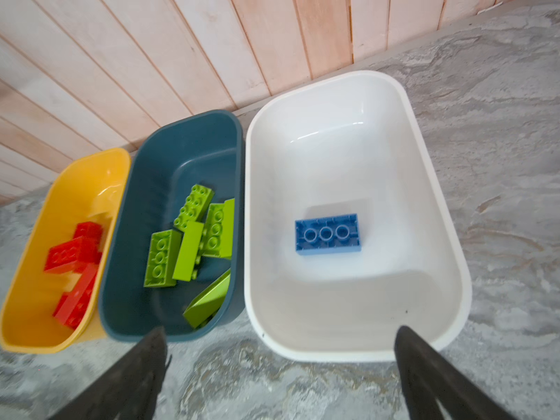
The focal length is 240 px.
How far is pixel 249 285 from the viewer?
0.201 meters

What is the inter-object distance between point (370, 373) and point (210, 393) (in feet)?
0.545

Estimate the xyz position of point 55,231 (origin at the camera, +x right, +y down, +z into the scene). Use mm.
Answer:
(-339, 31, 358)

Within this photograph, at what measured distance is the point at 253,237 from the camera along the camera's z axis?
22.3 centimetres

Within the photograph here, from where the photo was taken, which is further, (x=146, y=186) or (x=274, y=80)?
(x=274, y=80)

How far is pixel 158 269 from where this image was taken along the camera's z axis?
0.296m

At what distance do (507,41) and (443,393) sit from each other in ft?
1.256

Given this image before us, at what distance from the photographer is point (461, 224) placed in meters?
0.224

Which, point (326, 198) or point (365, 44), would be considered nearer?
point (326, 198)

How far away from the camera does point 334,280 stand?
24.4cm

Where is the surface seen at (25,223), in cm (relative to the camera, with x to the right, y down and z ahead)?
(-52.9, 2.6, 49.1)

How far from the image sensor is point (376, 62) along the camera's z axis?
0.327 metres

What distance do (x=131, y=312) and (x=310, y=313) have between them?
0.204m

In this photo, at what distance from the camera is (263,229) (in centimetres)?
24.4

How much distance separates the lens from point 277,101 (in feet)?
0.876

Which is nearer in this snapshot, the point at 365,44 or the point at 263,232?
the point at 263,232

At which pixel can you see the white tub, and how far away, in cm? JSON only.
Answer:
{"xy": [379, 153], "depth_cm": 27.4}

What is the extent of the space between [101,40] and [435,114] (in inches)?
17.27
